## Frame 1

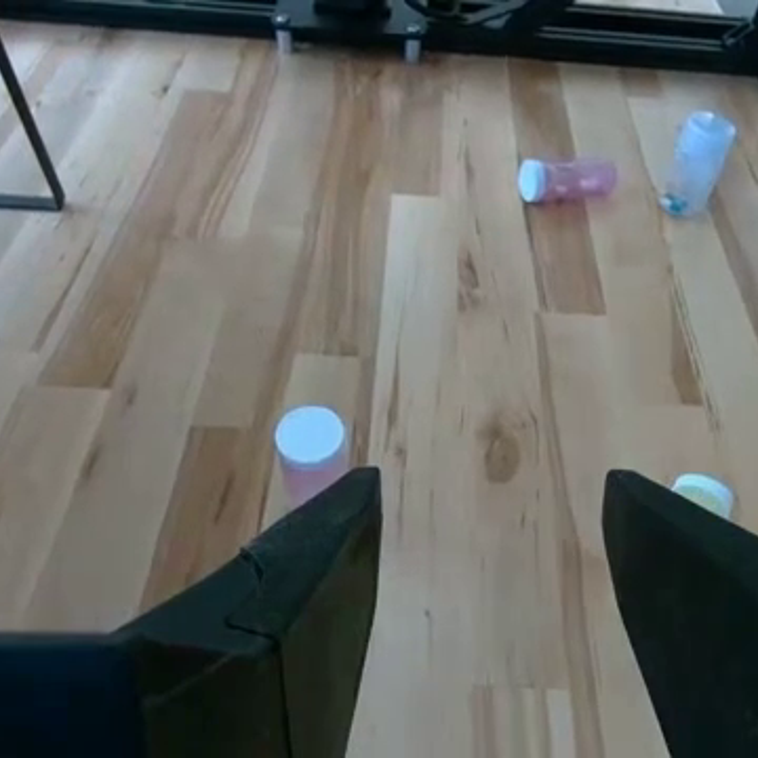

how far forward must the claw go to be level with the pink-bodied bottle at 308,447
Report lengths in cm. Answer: 13.8 centimeters
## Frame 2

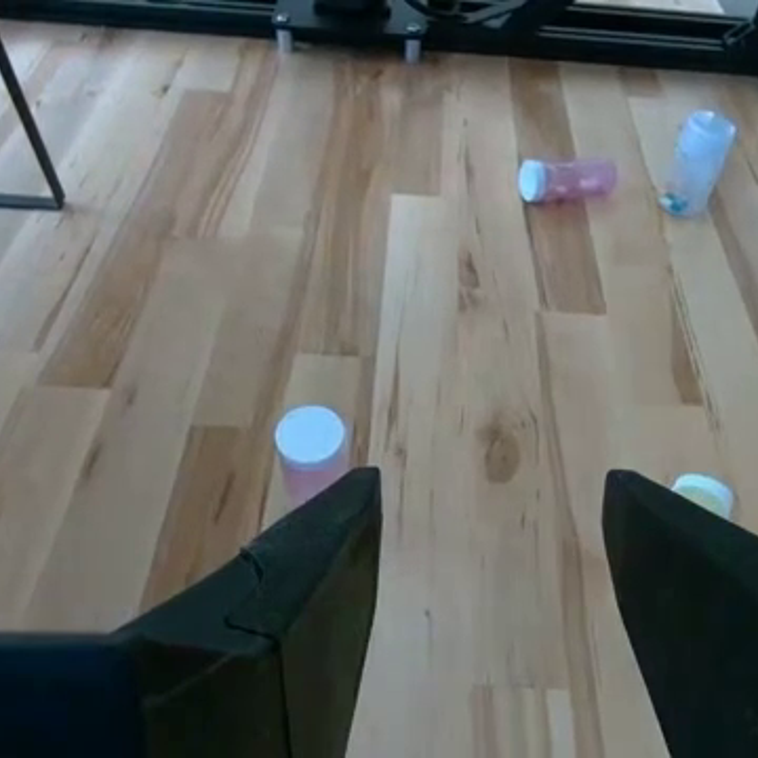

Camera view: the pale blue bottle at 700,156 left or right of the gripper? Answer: right
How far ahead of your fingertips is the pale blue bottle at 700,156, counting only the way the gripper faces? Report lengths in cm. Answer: 35.7 centimeters
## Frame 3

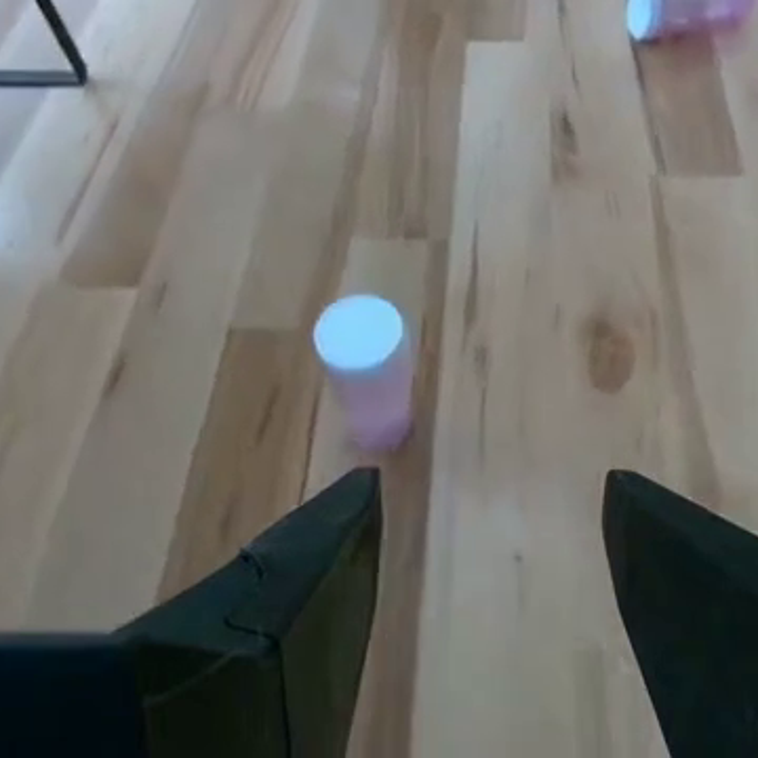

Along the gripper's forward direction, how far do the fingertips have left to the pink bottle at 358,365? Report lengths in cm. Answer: 8.7 centimeters
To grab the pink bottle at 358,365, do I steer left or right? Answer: left
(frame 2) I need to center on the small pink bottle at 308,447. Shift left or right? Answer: left
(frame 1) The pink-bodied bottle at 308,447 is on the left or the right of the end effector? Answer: left
